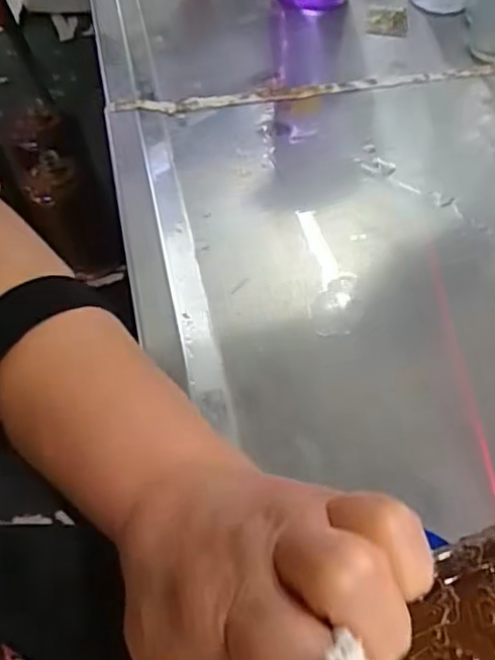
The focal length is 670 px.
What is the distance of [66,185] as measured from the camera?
89.7 cm

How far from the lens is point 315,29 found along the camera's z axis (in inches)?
24.93

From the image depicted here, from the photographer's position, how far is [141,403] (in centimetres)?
25.8

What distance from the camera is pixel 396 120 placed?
0.61 metres

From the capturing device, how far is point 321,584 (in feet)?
0.51

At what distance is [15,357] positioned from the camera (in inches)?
10.53

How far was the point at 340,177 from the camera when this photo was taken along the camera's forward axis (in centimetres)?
60.2

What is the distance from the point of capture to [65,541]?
1.517 feet

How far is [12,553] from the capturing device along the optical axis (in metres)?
0.46

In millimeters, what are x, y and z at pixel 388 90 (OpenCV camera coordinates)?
(126, -204, 579)
